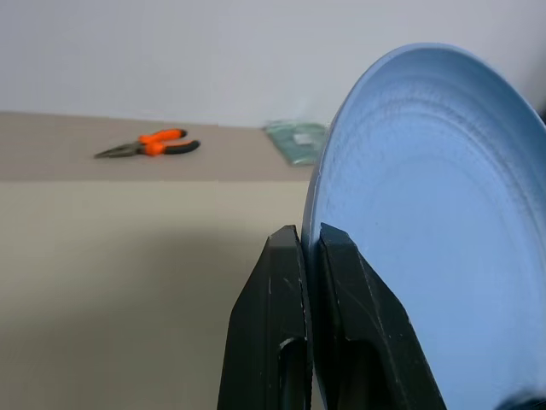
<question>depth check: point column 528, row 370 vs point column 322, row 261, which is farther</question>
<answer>point column 528, row 370</answer>
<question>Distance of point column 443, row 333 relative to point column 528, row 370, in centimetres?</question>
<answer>6.2</answer>
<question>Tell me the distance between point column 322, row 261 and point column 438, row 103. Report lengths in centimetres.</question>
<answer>12.5</answer>
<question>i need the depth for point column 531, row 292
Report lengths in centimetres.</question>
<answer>17.7</answer>
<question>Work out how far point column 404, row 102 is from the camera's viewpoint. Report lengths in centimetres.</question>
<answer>14.8</answer>
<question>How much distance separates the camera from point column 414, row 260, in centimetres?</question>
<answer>13.5</answer>
